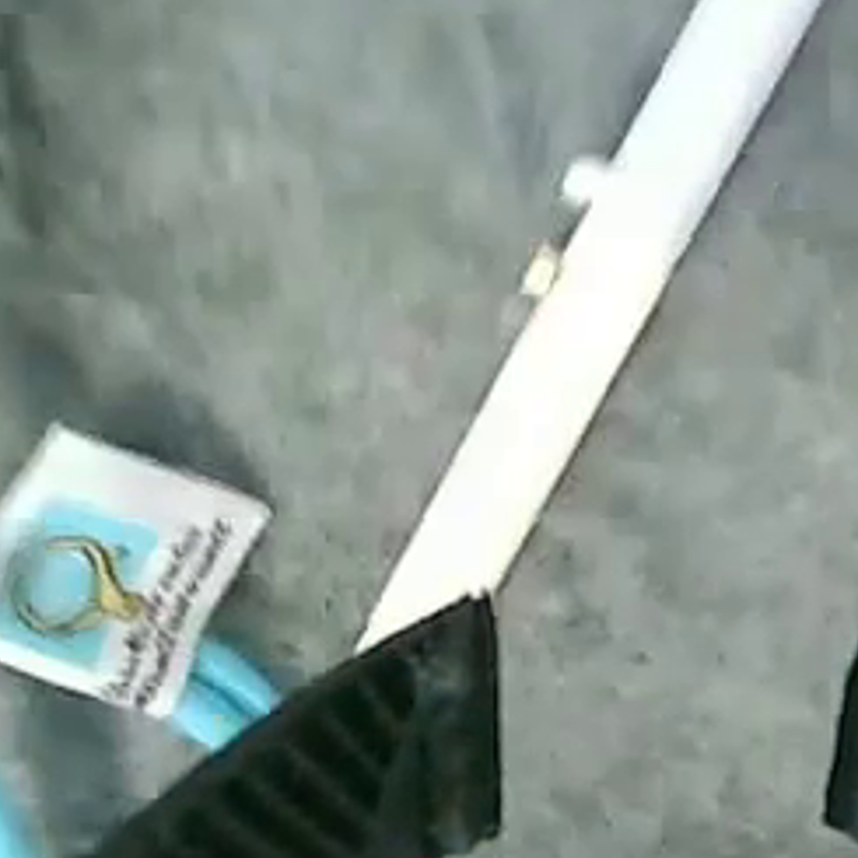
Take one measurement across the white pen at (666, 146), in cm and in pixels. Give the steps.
Real size ≈ 1.3 cm
Endpoints: (629, 126), (727, 180)
Size in pixels = √((727 − 629)² + (180 − 126)²) = 112 px
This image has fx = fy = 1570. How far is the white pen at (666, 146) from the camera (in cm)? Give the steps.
Distance = focal length × real size ÷ size in pixels = 1570 × 1.3 ÷ 112 = 18.2 cm
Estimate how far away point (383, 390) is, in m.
0.192
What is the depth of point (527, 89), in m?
0.183
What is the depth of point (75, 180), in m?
0.185
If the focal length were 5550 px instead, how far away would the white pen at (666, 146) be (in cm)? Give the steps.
Distance = focal length × real size ÷ size in pixels = 5550 × 1.3 ÷ 112 = 64.4 cm
